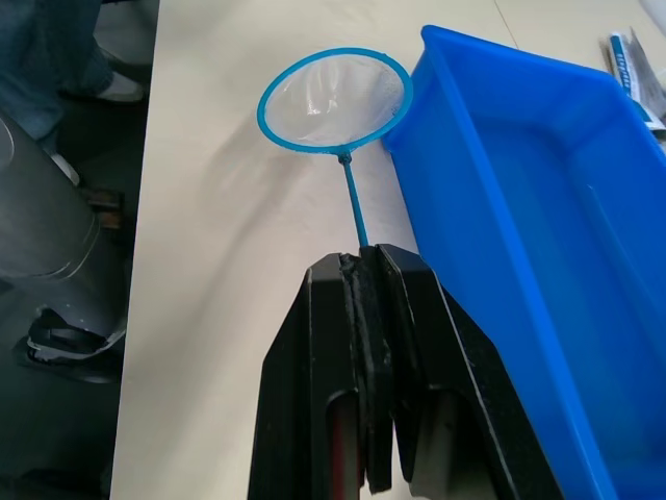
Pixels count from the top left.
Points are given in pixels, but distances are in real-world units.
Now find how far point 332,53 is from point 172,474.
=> 20.7 cm
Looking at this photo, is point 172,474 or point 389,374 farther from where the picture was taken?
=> point 172,474
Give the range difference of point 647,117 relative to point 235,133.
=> 19.9 cm
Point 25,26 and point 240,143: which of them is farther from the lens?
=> point 25,26
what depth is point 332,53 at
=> 19.6 cm
